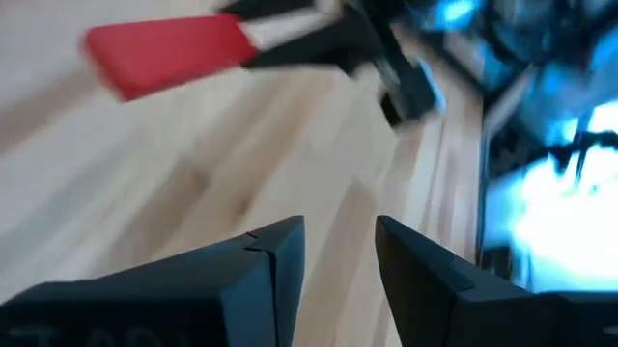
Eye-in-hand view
(1) distance camera point (341, 274)
Roughly is fine. Tell me briefly.
Solution: 33cm, roughly.
(2) distance camera point (309, 280)
Roughly is fine. Tell me briefly.
Solution: 31cm, roughly.
(3) distance camera point (183, 163)
Roughly is fine. Tell me briefly.
Solution: 29cm, roughly.
(4) distance camera point (182, 119)
Roughly is fine. Tell me briefly.
Solution: 31cm, roughly.
(5) distance camera point (459, 273)
Roughly is fine. Tell me briefly.
Solution: 7cm, roughly.
